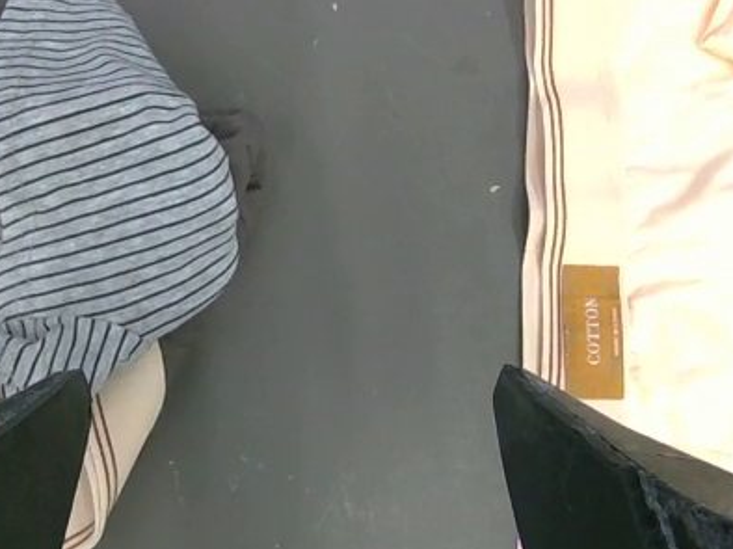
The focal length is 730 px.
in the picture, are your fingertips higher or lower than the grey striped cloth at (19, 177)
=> Lower.
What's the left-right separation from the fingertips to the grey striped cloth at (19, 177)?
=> 99mm left.
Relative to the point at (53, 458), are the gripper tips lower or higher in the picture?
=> Higher.
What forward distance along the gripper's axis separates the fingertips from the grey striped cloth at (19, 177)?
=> Approx. 123mm.
